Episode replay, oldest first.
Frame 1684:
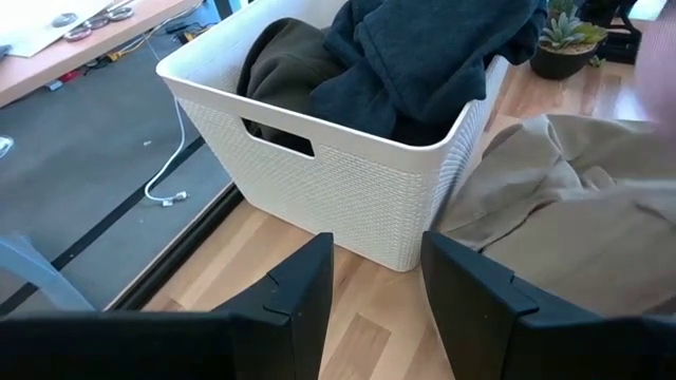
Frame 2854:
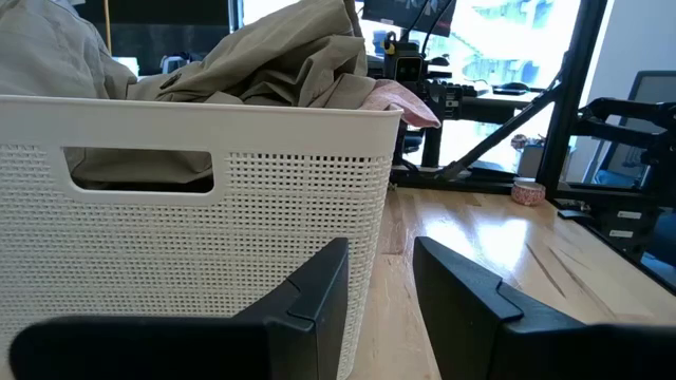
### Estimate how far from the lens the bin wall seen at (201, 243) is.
22.1cm

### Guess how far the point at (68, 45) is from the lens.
30.8cm

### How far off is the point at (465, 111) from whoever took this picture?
116.6cm

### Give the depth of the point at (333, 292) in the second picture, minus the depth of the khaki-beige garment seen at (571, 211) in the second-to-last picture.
-25.8cm

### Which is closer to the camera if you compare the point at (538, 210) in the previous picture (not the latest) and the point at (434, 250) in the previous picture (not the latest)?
the point at (434, 250) in the previous picture (not the latest)

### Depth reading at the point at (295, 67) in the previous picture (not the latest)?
31.2cm

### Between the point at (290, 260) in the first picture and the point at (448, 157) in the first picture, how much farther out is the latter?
16.6cm

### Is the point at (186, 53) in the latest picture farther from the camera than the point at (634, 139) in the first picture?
yes

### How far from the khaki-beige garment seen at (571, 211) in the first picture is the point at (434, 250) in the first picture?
30.7cm

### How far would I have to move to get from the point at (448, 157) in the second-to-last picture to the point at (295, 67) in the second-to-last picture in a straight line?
16.2cm

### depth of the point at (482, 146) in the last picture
89.2cm

